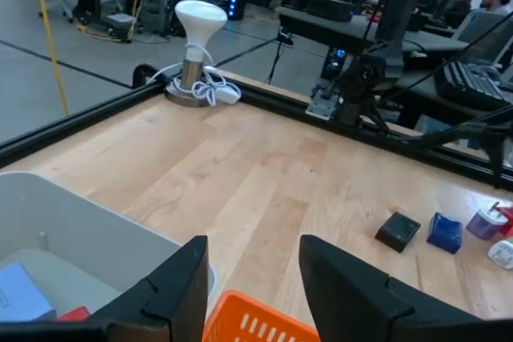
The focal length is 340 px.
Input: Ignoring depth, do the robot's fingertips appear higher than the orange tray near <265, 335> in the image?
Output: yes
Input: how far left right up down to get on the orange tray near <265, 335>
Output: right 2.1 cm / down 12.5 cm
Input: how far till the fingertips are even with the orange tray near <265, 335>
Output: roughly 9.2 cm
